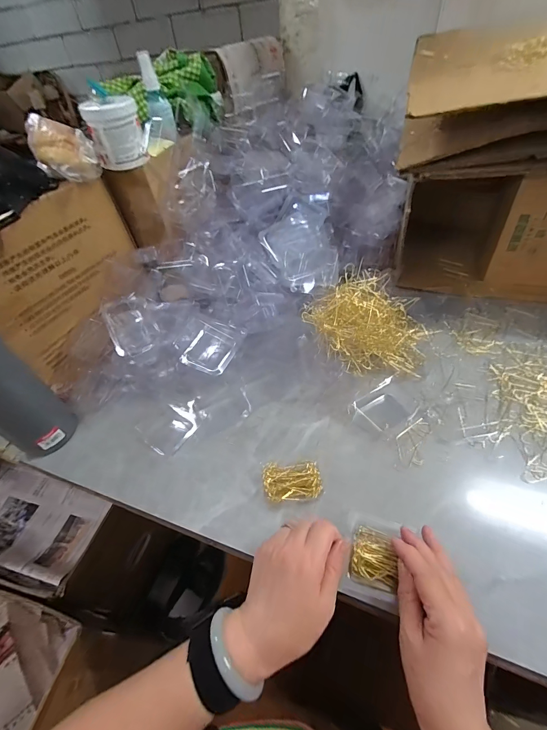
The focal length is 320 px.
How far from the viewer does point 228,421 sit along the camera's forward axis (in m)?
0.49

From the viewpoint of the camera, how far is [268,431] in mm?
470

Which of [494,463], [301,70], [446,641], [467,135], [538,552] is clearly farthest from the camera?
[301,70]

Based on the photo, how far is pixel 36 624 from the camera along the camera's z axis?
2.574 ft

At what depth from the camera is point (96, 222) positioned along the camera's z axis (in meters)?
0.54

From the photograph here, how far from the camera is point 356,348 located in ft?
1.64

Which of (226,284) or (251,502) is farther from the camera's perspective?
(226,284)

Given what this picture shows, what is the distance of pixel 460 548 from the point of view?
35.3cm

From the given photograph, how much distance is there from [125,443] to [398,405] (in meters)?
0.41

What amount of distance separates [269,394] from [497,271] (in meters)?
0.52

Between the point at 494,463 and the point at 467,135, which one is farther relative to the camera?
the point at 467,135

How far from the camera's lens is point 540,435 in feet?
1.40

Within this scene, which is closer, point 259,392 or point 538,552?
point 538,552

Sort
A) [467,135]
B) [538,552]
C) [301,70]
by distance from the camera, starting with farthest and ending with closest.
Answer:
1. [301,70]
2. [467,135]
3. [538,552]

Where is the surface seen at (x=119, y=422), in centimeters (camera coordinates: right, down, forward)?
(-24.3, 9.0, 50.1)

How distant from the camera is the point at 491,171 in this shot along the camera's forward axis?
0.47 metres

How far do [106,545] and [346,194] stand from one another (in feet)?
3.10

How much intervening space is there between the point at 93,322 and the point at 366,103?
2.890 feet

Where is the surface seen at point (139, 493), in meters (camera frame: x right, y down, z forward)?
(-0.186, 0.178, 0.442)

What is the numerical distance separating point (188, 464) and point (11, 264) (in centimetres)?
37.3

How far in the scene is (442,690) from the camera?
0.24 m

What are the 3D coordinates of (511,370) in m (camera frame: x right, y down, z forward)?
(0.371, 0.008, 0.498)

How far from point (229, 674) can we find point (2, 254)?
1.796 ft
